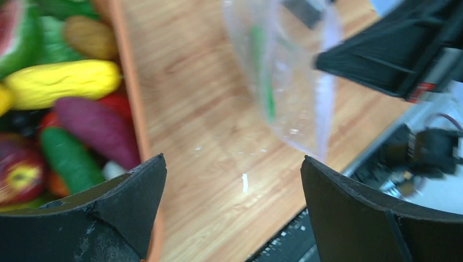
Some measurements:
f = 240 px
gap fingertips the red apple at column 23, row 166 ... 210 millimeters.
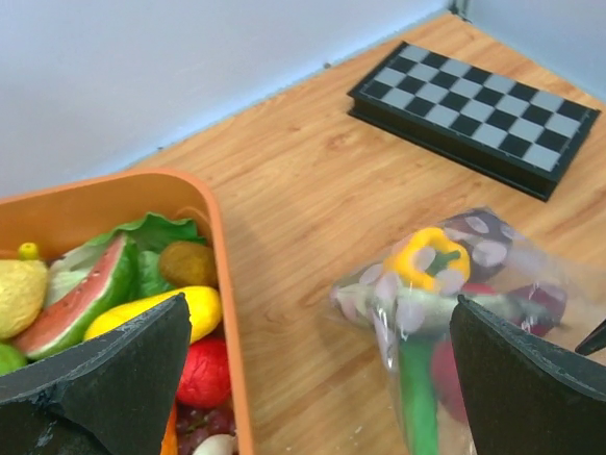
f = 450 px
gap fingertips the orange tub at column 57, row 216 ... 386 millimeters.
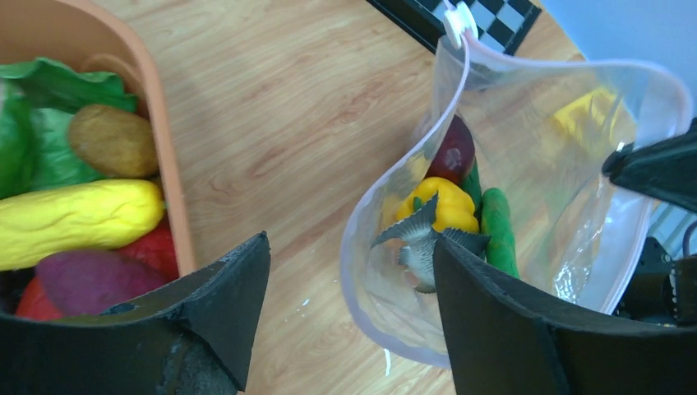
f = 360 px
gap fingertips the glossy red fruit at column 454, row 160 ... 243 millimeters.
